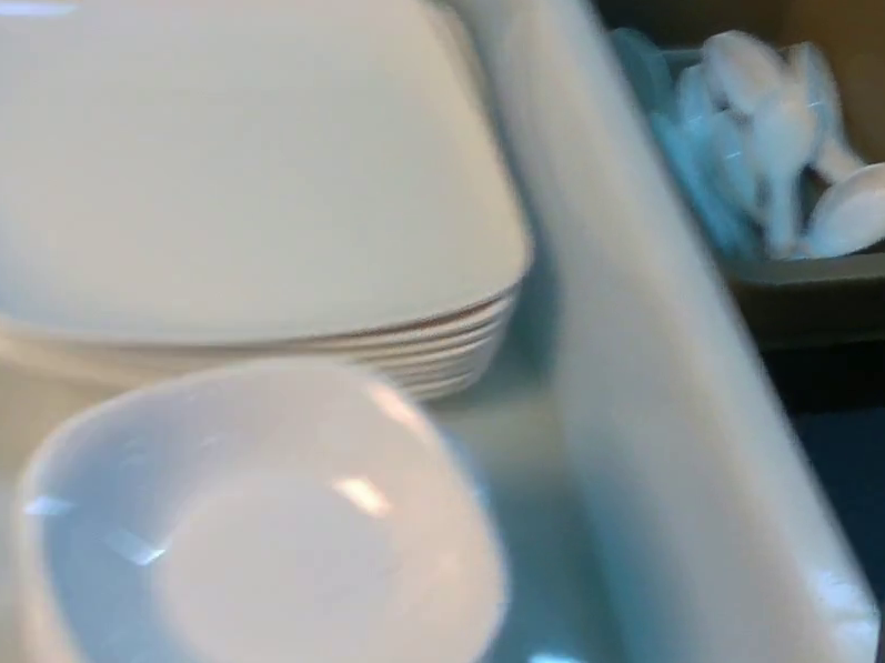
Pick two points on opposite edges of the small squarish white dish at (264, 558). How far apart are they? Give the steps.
Real span ≈ 12.3 cm
Opposite edges: (38, 607), (490, 520)
Span in pixels = sqrt((490 - 38)^2 + (607 - 520)^2) = 460 px
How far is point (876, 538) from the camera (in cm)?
47.6
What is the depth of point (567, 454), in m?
0.465
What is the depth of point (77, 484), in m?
0.292
